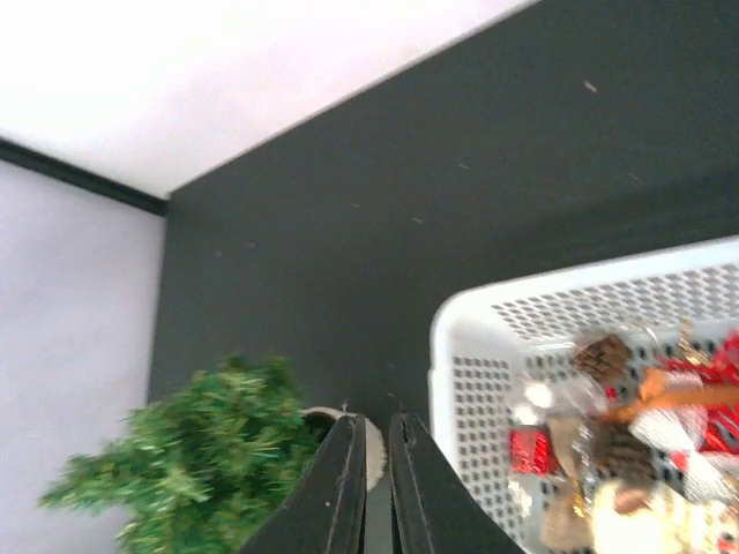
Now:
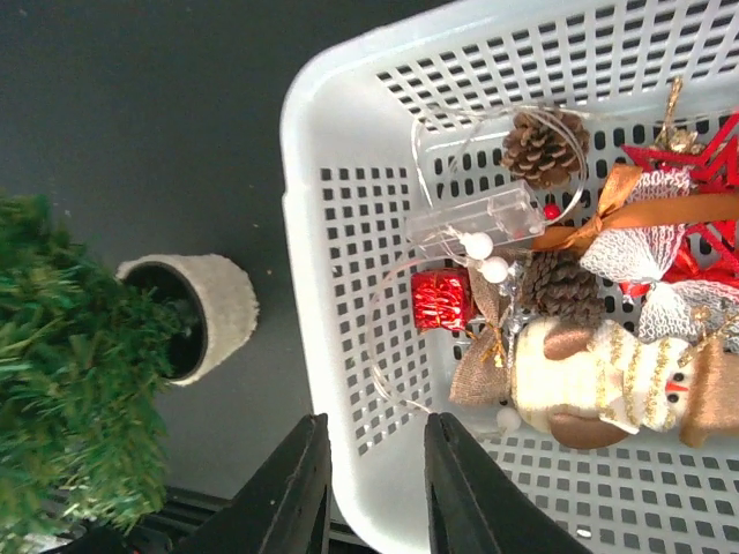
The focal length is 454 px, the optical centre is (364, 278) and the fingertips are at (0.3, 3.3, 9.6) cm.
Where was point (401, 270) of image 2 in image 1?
[502, 431]
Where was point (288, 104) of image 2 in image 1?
[439, 319]
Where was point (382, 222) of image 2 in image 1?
[490, 396]
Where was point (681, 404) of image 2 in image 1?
out of view
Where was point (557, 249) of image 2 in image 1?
[615, 422]
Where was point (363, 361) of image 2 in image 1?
[474, 494]
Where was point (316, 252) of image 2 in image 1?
[450, 408]
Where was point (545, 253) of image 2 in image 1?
[607, 424]
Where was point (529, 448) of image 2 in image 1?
out of view
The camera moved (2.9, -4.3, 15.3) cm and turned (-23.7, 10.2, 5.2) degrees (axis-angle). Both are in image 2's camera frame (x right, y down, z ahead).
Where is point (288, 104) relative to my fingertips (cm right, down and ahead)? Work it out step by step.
Match in image 1: (439, 319)
Lens distortion: small
With the camera's turn undone = (439, 319) rotated by (23.7, -10.2, -5.2) degrees = (353, 123)
Disparity in x = 353 − 288 = 65 px
Pixels from centre = 353 − 364 = -11 px
Depth = (focal length × move right − pixels from centre × move ahead) ÷ disparity = (454 × 2.9 − (-11) × 15.3) ÷ 65 = (1316.6 − (-168.3)) ÷ 65 = 1484.9 ÷ 65 = 22.8 cm
Right of the camera = (x − centre x) × depth ÷ focal length = (288 − 364) × 22.8 ÷ 454 = -3.8 cm
Down from the camera = (y − centre y) × depth ÷ focal length = (104 − 278) × 22.8 ÷ 454 = -8.7 cm
Offset = (right, down, depth) − fingertips = (-3.8, -8.7, 22.8) − (0.3, 3.3, 9.6) = (-4.1, -12.0, 13.2) cm
Between the fingers? no
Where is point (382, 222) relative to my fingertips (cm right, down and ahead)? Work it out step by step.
Match in image 1: (490, 396)
Lens distortion: small, but the parallax is too slight for a reliable depth
Depth ≈ 27.6 cm
Right of the camera = (x − centre x) × depth ÷ focal length = (382 − 364) × 27.6 ÷ 454 = 1.1 cm
Down from the camera = (y − centre y) × depth ÷ focal length = (222 − 278) × 27.6 ÷ 454 = -3.4 cm
Offset = (right, down, depth) − fingertips = (1.1, -3.4, 27.6) − (0.3, 3.3, 9.6) = (0.8, -6.7, 18.0) cm
Between the fingers? no
